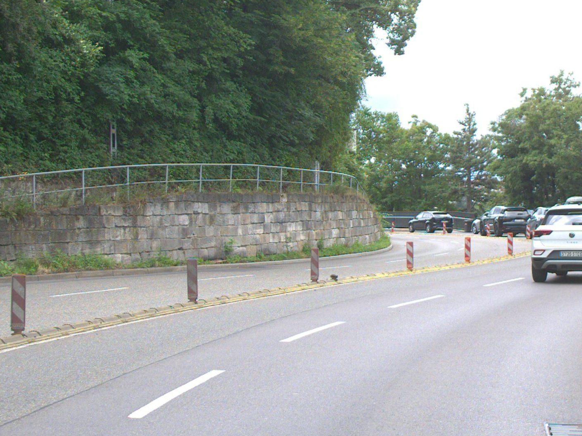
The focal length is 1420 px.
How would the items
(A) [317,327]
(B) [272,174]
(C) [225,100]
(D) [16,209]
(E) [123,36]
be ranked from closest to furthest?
(A) [317,327] < (D) [16,209] < (E) [123,36] < (C) [225,100] < (B) [272,174]

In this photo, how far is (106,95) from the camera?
117ft

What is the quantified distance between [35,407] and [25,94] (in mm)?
21864

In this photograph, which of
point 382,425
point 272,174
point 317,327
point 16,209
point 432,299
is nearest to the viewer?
point 382,425

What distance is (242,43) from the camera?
4176cm

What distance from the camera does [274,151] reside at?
45.9 m

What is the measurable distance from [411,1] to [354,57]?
10.2m

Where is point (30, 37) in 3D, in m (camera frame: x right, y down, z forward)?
(-5.75, -3.97, 31.32)

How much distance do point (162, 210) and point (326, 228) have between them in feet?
37.8

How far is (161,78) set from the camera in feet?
123

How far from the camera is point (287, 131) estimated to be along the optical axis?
152 ft

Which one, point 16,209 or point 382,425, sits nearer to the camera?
point 382,425

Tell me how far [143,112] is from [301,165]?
12681 mm

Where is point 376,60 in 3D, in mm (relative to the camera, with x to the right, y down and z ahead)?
(3181, -5847, 52863)

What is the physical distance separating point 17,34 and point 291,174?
18.0m

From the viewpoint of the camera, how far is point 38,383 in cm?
1212

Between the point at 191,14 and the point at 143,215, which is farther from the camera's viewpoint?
the point at 191,14

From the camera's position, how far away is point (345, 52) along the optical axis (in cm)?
4373

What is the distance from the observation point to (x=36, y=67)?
32.8 meters

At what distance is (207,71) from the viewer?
133ft

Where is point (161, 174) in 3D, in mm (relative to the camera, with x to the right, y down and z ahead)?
(-3525, -1175, 38649)

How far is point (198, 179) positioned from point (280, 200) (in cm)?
288

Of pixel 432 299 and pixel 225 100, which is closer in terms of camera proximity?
pixel 432 299
